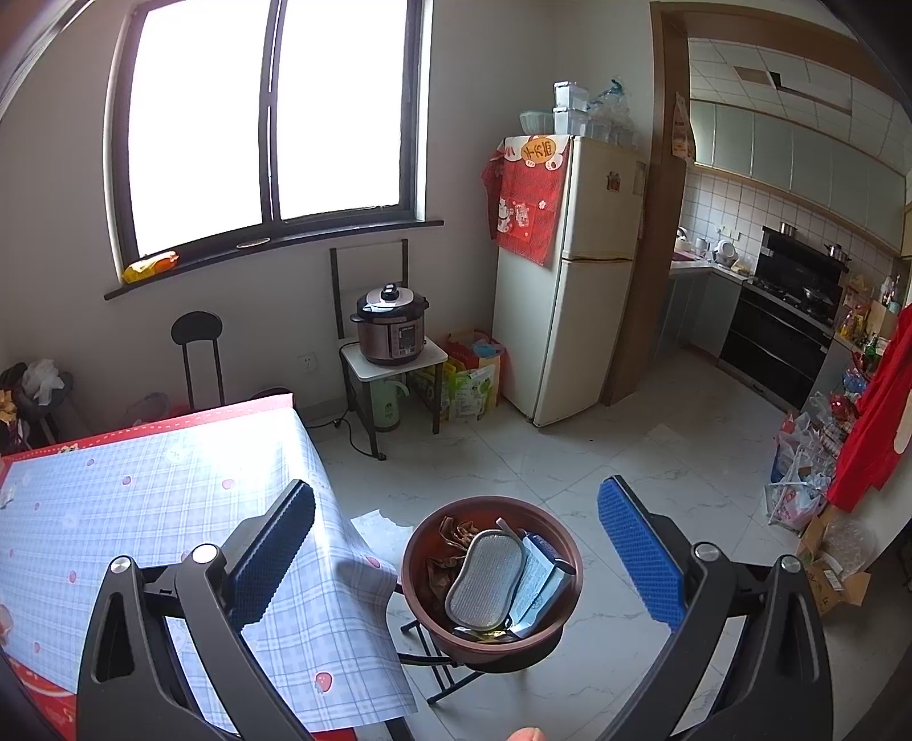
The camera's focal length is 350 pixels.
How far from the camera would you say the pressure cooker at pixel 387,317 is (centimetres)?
~126.0 centimetres

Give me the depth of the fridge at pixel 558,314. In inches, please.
~55.1 inches

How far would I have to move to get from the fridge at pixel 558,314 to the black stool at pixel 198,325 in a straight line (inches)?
~56.5 inches

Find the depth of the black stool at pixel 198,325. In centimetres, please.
~104.4 centimetres

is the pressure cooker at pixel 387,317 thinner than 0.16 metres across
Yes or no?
no

